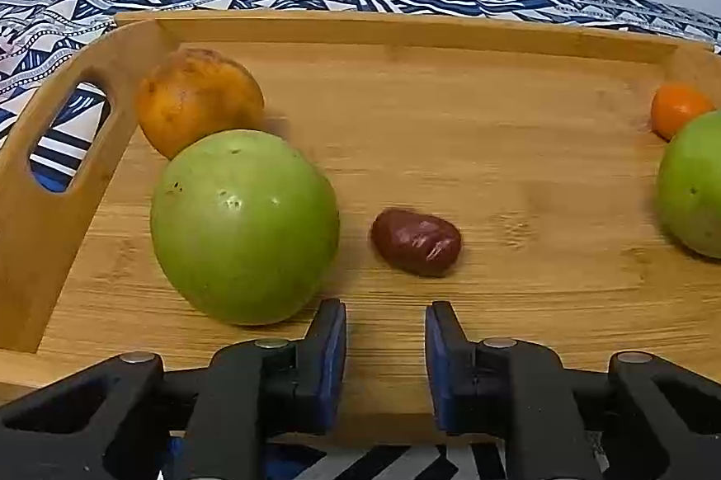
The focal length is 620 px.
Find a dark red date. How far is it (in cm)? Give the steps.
Pixel: (422, 244)
Opposite edges: (370, 231), (458, 253)
Span in the image = √((458 - 370)² + (253 - 231)²) = 91 px
Real span ≈ 3.1 cm
Distance = focal length · real span / span in the image = 620 · 3.1 / 91 = 21.1 cm
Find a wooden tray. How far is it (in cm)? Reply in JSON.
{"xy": [518, 133], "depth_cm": 29.1}
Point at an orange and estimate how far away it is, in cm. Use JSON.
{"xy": [679, 102], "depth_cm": 28.4}
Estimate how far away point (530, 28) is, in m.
0.357
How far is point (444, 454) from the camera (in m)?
0.166
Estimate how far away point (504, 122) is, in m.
0.298
